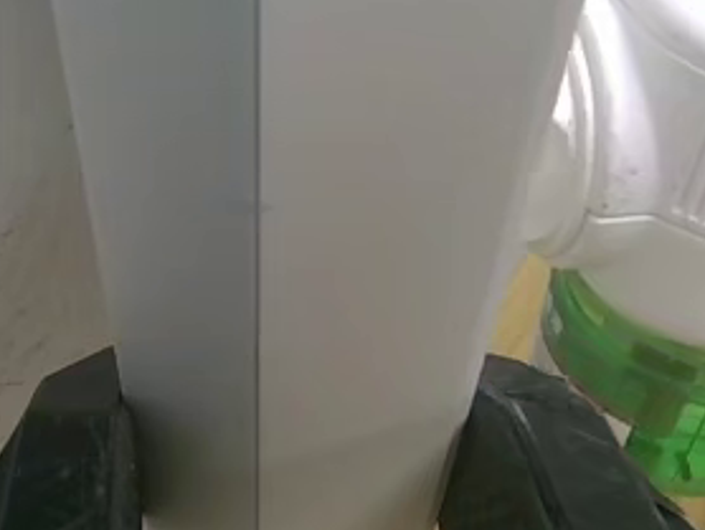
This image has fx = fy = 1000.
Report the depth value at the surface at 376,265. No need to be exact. about 68 millimetres
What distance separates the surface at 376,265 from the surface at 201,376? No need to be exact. about 16 millimetres
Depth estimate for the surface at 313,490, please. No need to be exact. about 82 millimetres
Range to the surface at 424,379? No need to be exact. about 75 millimetres
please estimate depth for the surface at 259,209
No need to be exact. about 63 millimetres
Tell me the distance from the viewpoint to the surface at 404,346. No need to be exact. about 72 millimetres
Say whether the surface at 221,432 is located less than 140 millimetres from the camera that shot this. yes
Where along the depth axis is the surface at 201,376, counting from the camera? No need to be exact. about 73 millimetres
